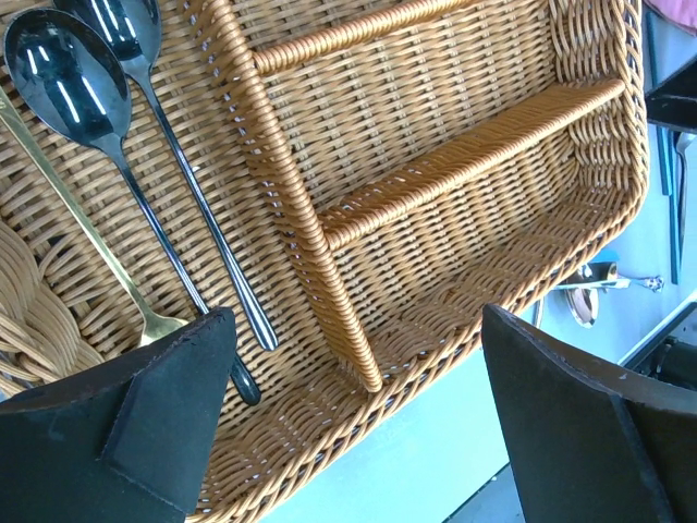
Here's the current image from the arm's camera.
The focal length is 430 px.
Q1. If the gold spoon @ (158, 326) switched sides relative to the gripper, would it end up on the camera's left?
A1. no

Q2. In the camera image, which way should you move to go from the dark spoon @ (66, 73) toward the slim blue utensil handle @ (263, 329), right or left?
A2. right

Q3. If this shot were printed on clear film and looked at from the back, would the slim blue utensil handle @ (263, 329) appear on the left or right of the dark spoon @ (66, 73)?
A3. left

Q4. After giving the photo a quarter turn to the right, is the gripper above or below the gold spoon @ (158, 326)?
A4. below

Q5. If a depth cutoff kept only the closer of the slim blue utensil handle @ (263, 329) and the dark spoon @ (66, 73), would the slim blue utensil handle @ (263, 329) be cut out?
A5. yes

